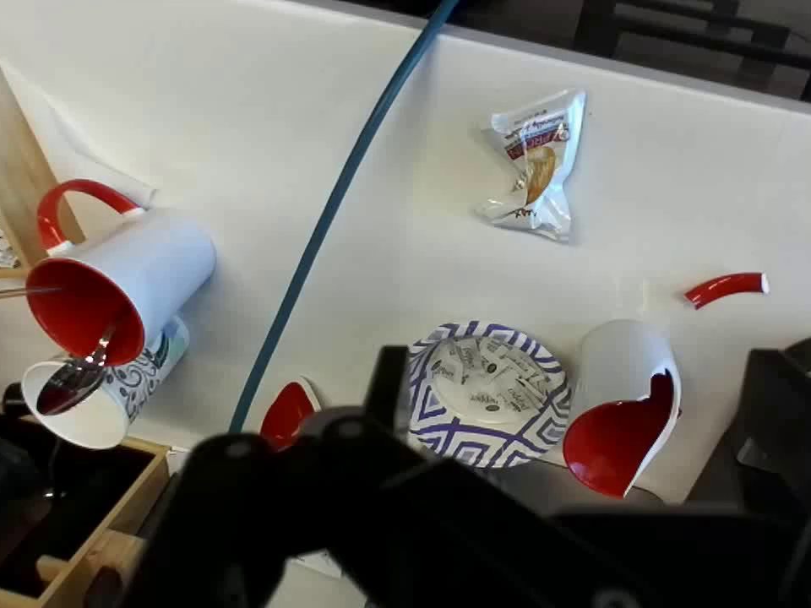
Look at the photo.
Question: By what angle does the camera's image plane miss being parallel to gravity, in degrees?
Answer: 54 degrees

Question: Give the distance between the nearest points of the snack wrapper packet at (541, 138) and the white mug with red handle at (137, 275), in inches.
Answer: 9.0 inches

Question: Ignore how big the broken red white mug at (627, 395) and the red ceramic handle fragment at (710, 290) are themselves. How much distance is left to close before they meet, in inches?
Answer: 1.2 inches

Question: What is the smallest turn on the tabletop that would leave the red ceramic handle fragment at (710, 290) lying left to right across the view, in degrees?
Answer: 28 degrees

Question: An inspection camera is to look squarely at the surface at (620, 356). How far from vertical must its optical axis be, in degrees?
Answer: 84 degrees

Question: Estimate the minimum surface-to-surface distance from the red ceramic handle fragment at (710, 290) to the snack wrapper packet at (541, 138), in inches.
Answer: 3.9 inches

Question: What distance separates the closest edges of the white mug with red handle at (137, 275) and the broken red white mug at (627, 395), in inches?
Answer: 11.7 inches

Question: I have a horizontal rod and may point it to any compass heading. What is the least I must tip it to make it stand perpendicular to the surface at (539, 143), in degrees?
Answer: 60 degrees

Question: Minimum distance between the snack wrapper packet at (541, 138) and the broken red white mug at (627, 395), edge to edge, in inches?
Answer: 3.2 inches

